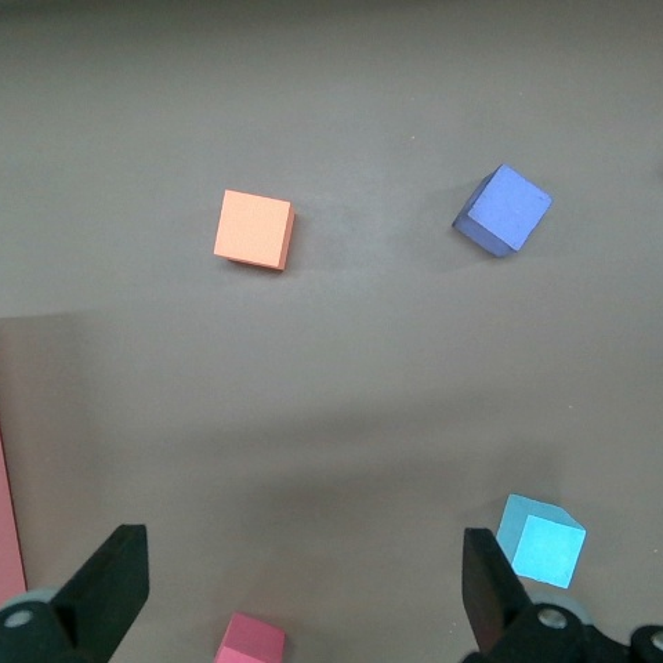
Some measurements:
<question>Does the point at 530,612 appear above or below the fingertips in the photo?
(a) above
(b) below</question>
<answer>b</answer>
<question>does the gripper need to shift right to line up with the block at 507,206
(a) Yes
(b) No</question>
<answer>a</answer>
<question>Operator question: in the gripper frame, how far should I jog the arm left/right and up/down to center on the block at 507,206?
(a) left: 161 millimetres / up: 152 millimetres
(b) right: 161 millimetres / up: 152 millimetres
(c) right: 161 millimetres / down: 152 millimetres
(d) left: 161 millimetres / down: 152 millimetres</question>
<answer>b</answer>
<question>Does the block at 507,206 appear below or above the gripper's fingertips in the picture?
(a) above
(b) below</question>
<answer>a</answer>
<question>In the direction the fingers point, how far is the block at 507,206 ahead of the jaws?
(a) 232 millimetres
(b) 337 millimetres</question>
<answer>b</answer>
